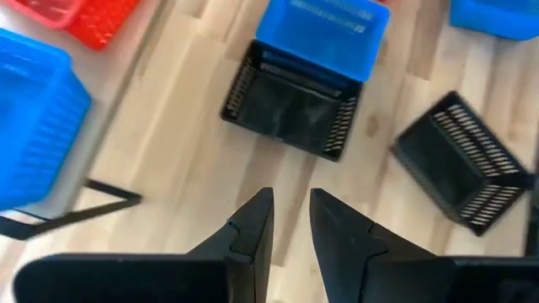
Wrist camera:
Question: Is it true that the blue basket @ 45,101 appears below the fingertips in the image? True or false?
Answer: false

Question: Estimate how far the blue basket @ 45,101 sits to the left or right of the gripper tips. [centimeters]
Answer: 15.1 to the left

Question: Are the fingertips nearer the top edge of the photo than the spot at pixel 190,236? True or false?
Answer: true

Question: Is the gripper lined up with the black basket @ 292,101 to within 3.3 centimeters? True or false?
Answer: true

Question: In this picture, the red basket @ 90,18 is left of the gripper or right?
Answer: left

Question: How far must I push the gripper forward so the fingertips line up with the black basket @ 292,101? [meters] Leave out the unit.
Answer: 0.298

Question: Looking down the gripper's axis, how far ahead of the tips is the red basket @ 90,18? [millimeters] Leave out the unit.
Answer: 117

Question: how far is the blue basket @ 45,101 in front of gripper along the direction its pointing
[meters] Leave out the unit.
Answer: 0.072

